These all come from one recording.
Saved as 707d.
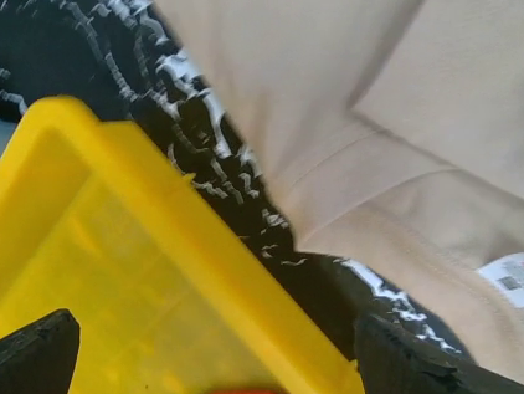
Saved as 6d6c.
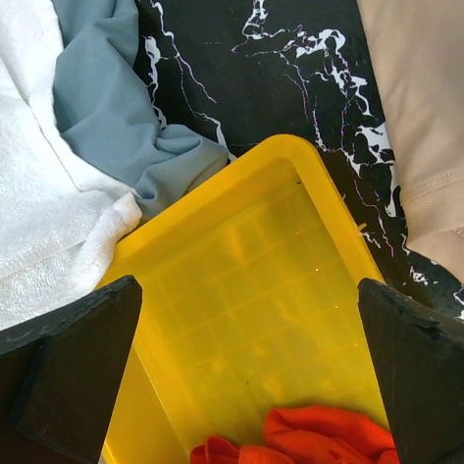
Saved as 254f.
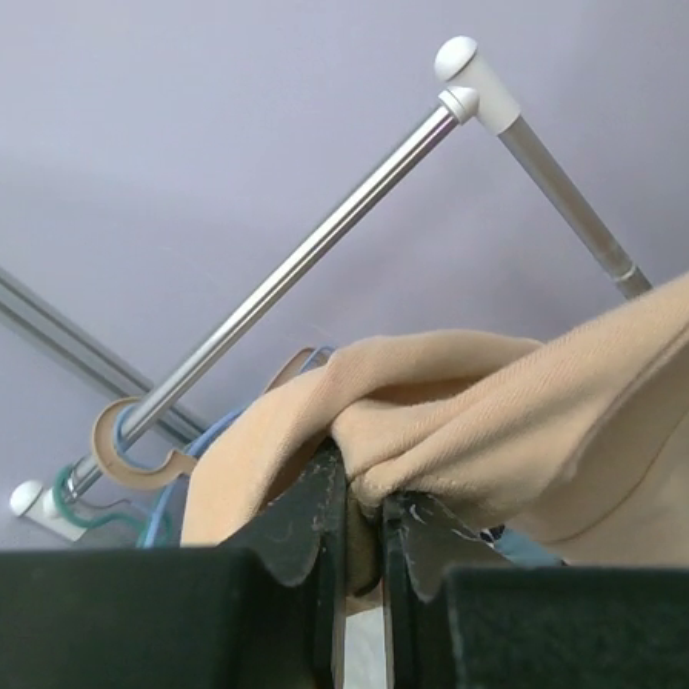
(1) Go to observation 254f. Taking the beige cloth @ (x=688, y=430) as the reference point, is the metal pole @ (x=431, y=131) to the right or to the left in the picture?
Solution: left
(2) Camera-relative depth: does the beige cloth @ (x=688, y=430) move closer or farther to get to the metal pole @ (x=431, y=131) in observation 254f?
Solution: farther
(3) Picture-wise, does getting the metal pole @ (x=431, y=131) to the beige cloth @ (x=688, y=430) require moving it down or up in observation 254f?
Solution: down
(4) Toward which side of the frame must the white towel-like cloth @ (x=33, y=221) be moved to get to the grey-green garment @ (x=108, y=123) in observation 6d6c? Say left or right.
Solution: right
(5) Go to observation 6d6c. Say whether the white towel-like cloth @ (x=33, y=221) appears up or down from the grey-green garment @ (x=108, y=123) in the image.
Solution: down
